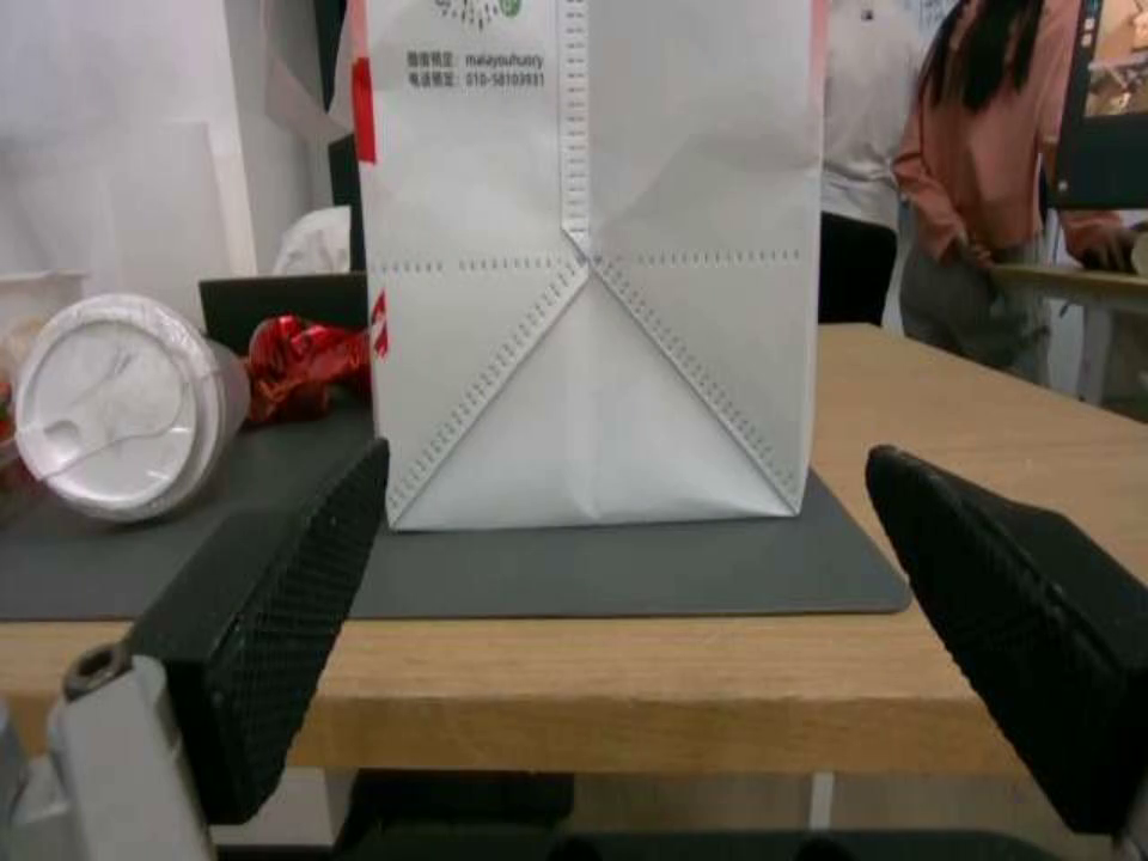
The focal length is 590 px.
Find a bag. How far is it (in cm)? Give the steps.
Pixel: (592, 171)
Opposite edges: (368, 264), (816, 264)
Span in the image = 816 - 368 = 448 px
Physical span ≈ 19.0 cm
Distance from the camera = focal length × physical span / span in the image = 590 × 19.0 / 448 = 25.0 cm
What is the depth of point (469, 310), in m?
0.26
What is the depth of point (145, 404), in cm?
28.8
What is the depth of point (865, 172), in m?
1.90
